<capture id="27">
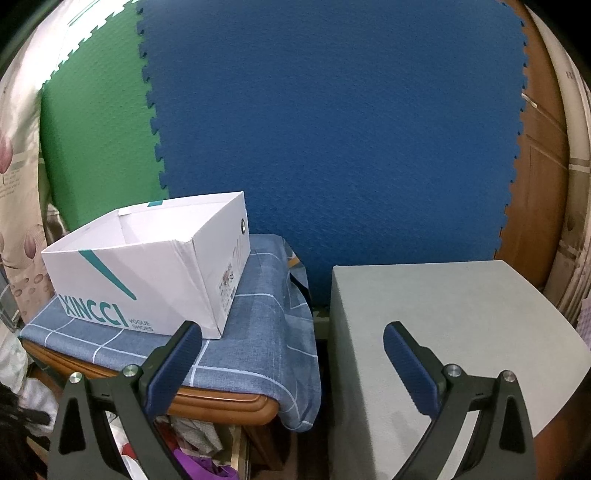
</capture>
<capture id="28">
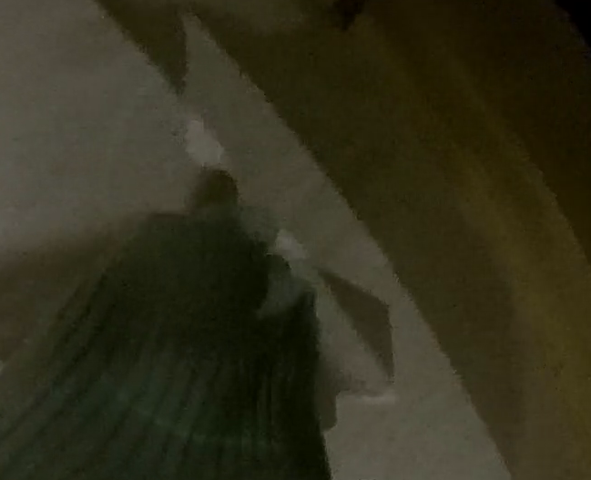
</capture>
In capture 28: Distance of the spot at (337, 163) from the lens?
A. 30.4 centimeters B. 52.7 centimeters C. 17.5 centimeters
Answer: C
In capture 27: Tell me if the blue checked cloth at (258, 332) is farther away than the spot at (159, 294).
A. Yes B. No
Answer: A
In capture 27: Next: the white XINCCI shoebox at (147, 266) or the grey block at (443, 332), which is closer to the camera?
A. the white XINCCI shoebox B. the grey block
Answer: A
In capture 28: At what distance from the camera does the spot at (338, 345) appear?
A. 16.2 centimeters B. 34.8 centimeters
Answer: A
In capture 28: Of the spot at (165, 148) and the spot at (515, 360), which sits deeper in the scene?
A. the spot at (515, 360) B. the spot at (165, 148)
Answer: A
